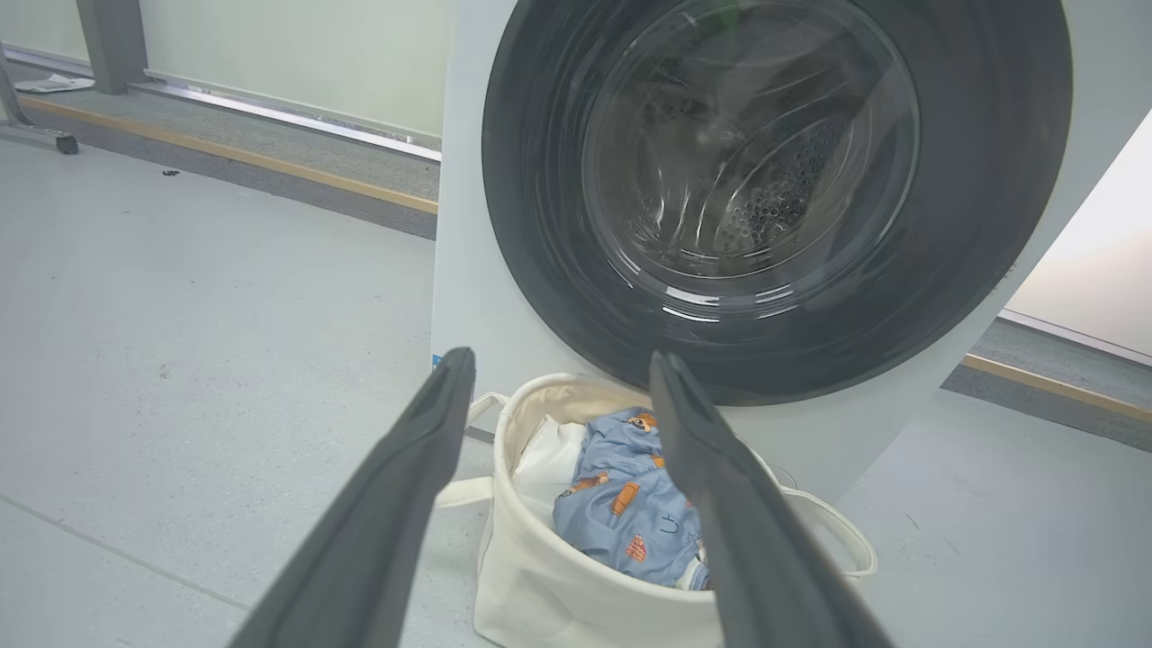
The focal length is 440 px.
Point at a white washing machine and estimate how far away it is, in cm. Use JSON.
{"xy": [766, 183], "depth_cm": 43.2}
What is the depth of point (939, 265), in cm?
36.9
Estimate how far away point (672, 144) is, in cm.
43.2
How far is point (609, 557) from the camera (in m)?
0.371
